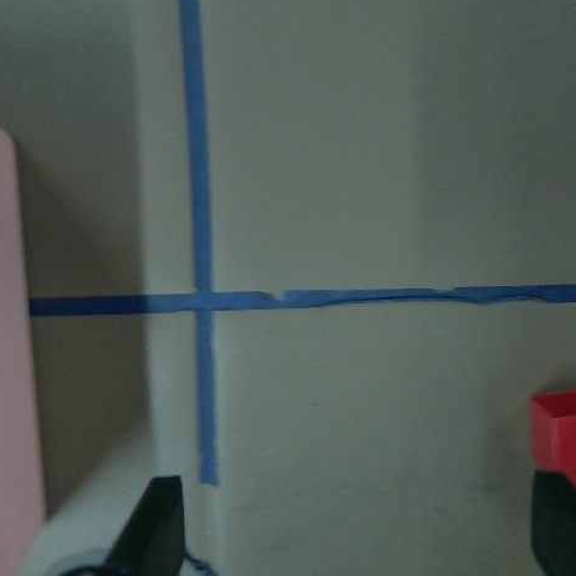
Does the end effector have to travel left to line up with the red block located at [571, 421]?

no

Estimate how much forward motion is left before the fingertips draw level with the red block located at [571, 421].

120 mm

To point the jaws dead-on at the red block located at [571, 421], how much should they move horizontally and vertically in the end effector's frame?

116 mm right, then 22 mm down

